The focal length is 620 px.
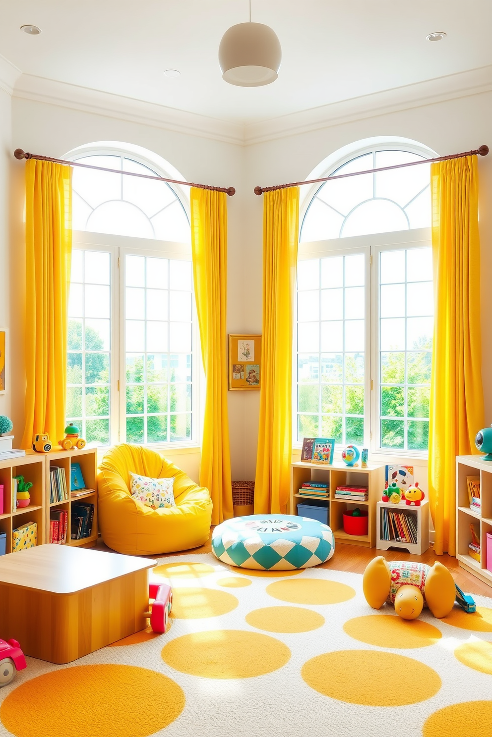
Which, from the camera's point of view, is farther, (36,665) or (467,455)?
(467,455)

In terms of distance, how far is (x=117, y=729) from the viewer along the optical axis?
7.25 feet

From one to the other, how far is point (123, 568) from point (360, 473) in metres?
2.42

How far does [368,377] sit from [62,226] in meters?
2.65

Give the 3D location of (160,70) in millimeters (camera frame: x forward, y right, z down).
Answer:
(4359, -603, -2117)

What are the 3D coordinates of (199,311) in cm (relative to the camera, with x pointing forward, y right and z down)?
(523, -40, -49)

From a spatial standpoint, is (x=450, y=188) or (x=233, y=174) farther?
(x=233, y=174)

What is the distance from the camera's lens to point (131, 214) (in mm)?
5176

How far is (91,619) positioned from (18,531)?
4.31 feet

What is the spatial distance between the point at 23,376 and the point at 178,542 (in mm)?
1631

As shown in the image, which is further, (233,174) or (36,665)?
(233,174)

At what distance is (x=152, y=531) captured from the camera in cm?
426

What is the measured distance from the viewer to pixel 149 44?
3992 mm

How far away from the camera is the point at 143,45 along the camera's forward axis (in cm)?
401

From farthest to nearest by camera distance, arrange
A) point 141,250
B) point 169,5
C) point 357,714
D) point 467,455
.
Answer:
point 141,250, point 467,455, point 169,5, point 357,714

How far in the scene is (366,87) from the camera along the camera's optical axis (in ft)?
15.3

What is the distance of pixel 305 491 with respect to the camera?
4.94 m

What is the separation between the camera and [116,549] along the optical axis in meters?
4.34

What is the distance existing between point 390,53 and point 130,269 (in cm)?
252

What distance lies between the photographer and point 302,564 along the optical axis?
3.99m

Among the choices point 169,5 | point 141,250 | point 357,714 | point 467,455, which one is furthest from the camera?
point 141,250

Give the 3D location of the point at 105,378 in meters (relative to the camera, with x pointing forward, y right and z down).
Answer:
(4.99, -1.14, 0.08)

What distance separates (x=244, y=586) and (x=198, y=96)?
3640 millimetres
